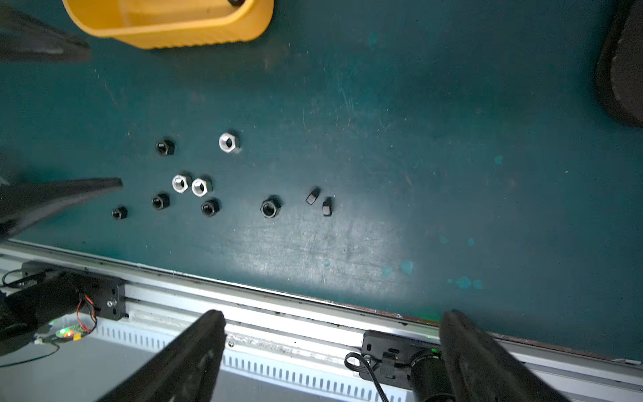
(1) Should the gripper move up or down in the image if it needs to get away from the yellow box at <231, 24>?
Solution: Down
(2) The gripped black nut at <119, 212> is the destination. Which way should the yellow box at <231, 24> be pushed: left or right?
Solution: Left
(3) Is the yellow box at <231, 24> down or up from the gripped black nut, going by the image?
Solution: Up
